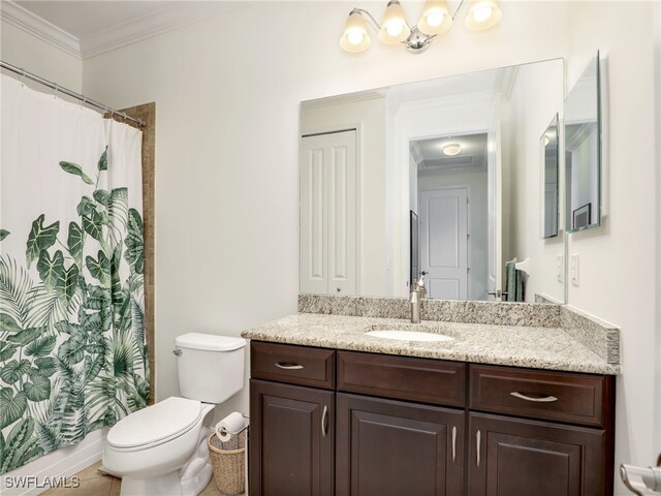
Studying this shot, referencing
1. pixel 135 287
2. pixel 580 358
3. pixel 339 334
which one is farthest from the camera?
pixel 135 287

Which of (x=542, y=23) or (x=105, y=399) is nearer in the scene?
(x=542, y=23)

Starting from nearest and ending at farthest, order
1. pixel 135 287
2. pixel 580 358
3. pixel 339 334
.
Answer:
1. pixel 580 358
2. pixel 339 334
3. pixel 135 287

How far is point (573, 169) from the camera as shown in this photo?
4.60 feet

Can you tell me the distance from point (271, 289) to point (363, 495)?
1.09 m

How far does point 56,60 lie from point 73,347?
1.94 m

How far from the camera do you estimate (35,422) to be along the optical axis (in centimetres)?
177

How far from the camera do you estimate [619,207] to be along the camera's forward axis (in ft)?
3.48

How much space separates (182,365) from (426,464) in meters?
1.39

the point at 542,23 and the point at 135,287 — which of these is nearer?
the point at 542,23

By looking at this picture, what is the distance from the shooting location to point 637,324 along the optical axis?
3.10ft

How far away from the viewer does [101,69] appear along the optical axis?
2.56 m

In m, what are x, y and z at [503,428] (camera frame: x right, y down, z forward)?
(0.55, 0.57, 1.16)

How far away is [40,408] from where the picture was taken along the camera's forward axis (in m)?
1.79

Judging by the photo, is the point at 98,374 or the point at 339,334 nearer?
the point at 339,334

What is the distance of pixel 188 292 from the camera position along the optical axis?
7.48 feet

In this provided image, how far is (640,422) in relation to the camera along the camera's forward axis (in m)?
0.92

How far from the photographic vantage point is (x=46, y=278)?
5.98ft

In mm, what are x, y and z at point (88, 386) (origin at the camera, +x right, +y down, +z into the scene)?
(-1349, 774, 2021)

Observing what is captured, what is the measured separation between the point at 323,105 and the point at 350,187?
46 centimetres

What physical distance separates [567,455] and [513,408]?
18cm

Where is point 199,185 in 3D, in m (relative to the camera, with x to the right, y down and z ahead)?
(-0.81, -0.39, 2.24)

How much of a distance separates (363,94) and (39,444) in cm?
238
